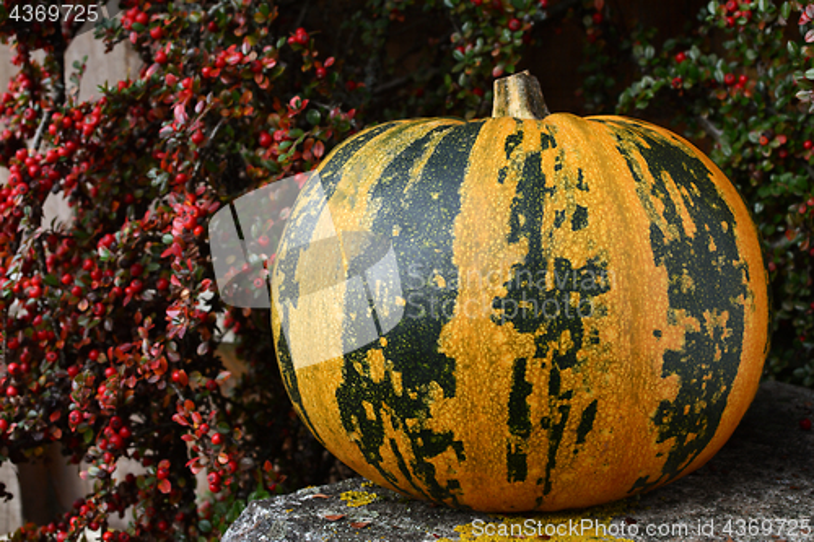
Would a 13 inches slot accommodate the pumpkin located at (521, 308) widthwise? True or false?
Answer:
True.
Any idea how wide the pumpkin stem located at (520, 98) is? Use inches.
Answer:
1.1
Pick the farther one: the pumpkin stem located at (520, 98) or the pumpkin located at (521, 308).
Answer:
pumpkin stem
